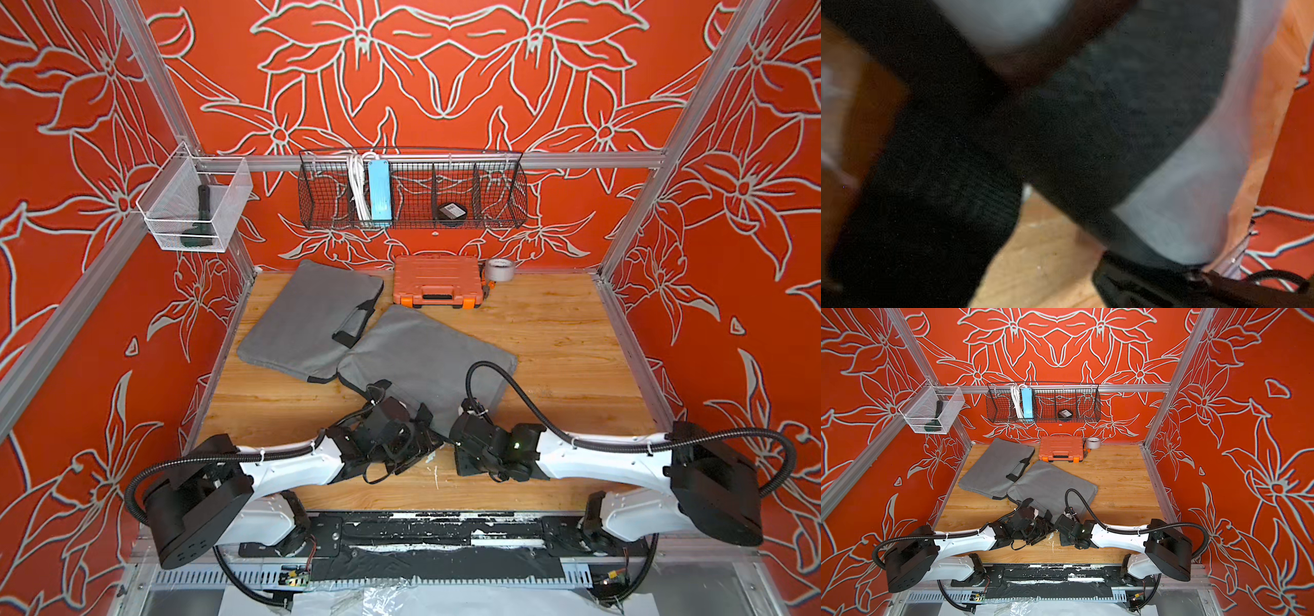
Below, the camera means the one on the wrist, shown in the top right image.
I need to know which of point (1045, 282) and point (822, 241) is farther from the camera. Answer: point (1045, 282)
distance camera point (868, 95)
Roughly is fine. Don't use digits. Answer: eight centimetres
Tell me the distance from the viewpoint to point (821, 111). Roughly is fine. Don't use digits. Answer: seven centimetres
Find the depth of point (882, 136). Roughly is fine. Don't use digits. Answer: eight centimetres
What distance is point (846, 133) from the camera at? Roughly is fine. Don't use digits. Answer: eight centimetres
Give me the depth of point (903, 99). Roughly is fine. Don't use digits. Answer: nine centimetres
